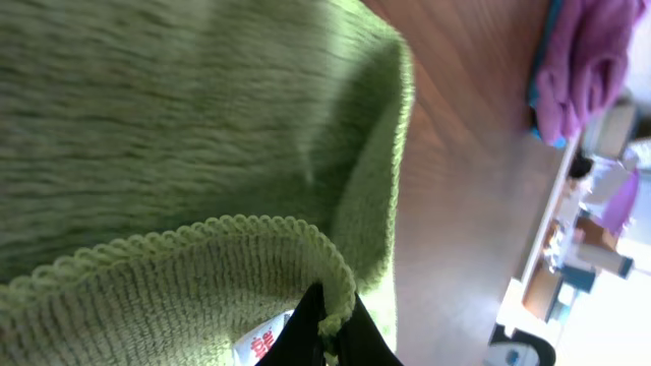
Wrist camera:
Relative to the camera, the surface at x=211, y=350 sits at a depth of 10.8cm.
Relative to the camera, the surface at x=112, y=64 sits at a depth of 6.4cm.
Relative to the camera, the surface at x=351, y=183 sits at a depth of 13.6cm.
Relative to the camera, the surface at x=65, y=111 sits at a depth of 6.1cm.
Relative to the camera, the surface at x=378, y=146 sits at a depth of 13.7cm.
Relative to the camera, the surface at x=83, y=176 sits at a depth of 6.6cm.
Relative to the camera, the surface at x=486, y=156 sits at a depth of 29.5cm.
